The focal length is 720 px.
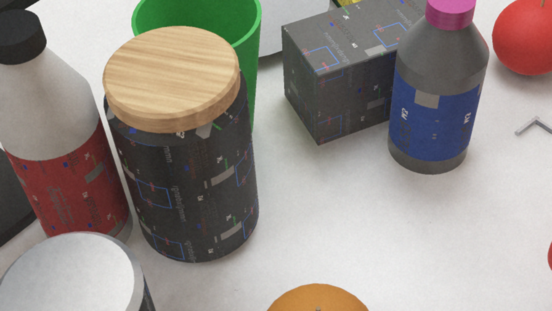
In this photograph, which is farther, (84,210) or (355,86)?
(355,86)

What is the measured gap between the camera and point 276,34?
630 millimetres

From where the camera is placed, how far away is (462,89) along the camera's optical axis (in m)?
0.466

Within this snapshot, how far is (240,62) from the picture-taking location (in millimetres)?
478

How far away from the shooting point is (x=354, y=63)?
0.505 meters

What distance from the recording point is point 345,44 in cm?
51.9

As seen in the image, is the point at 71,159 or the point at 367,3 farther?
the point at 367,3

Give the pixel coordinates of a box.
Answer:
[345, 65]

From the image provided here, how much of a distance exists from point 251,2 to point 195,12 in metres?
0.052

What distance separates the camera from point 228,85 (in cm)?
39.5

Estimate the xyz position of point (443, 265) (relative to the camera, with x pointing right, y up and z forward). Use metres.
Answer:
(0.110, -0.073, 0.477)

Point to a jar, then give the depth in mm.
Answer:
[184, 140], 394 mm

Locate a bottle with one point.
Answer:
[56, 136]

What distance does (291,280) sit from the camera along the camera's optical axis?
475mm

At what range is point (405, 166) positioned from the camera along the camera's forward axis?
533 mm

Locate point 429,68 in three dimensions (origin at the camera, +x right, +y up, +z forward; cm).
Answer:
(9.7, 5.5, 45.9)

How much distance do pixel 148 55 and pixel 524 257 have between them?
0.904ft

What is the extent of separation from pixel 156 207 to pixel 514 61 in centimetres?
30.8

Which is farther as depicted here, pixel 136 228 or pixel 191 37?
pixel 136 228

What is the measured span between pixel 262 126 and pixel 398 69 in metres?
0.131
